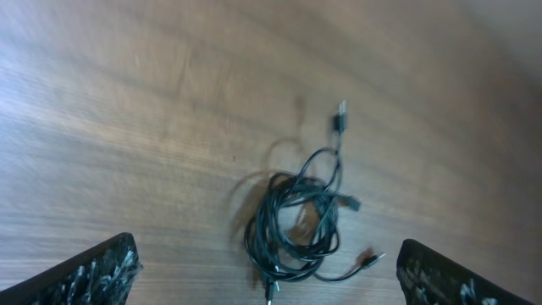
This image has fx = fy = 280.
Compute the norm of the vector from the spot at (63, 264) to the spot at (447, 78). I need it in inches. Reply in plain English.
Estimated: 21.4 inches.
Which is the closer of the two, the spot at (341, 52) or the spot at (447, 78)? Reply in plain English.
The spot at (341, 52), I think.
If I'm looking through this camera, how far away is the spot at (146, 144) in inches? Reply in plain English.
The depth is 8.5 inches.
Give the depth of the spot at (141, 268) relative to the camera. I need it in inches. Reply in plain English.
About 8.4 inches.
